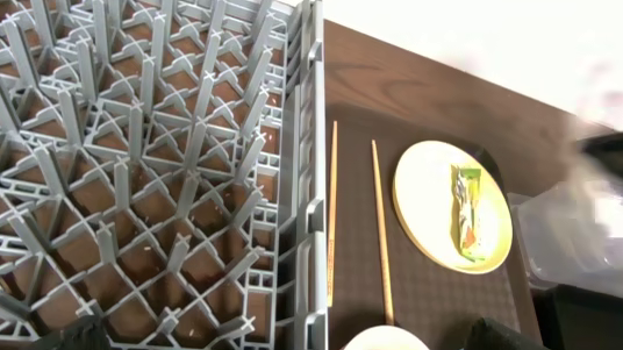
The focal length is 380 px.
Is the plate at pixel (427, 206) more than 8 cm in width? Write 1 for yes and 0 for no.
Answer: 1
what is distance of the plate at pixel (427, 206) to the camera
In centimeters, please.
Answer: 48.9 cm
